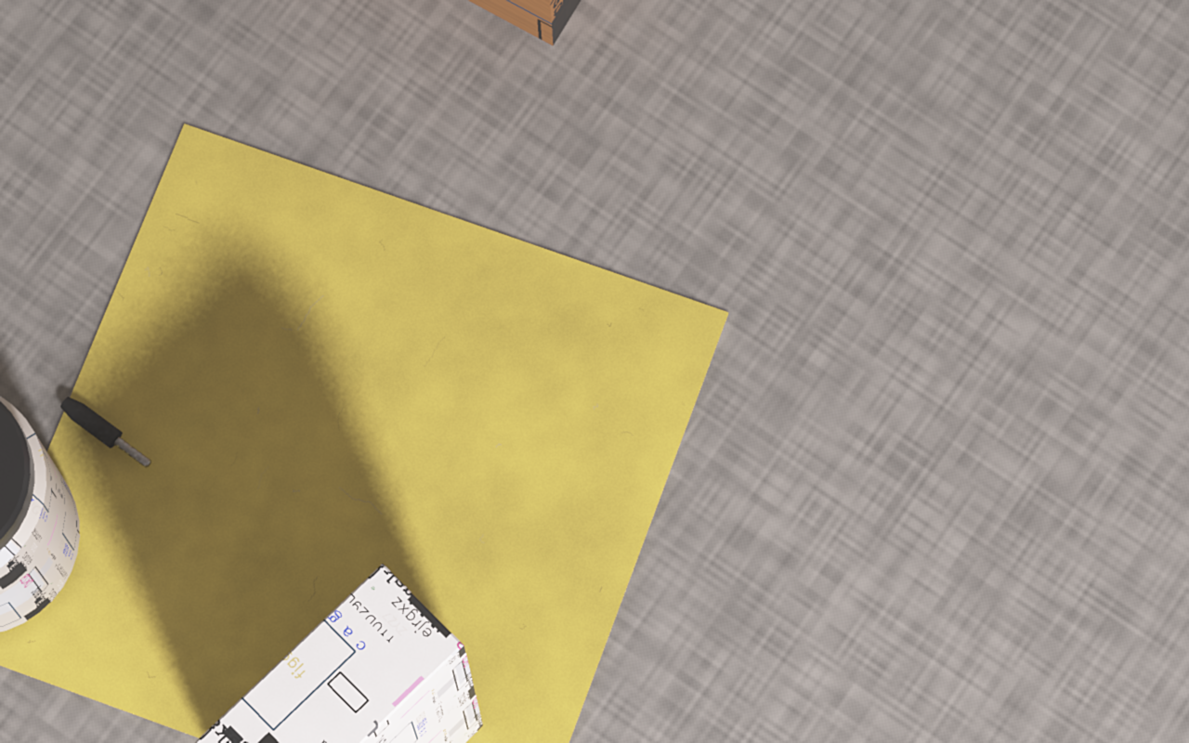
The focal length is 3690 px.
pixel (137, 119) depth from viewpoint (m)	1.60
camera-to-pixel (321, 679) distance (m)	1.36
lens-to-plug at (100, 428) distance (m)	1.55
pixel (30, 540) depth (from camera) (m)	1.45
depth to pixel (111, 85) (m)	1.60
pixel (456, 22) z distance from camera (m)	1.61
distance from camera to pixel (776, 343) (m)	1.57
distance camera to pixel (6, 538) (m)	1.44
